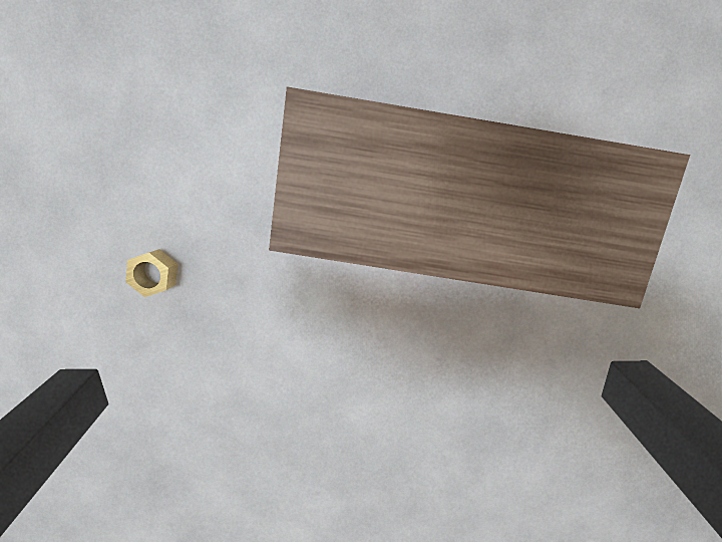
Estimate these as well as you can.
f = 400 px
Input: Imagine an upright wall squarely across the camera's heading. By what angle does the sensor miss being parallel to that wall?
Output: 77 degrees
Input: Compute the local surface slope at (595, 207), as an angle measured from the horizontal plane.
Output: 0 degrees
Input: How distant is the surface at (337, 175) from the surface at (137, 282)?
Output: 12.7 cm
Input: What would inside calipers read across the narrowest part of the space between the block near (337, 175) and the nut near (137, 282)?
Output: 6.5 cm
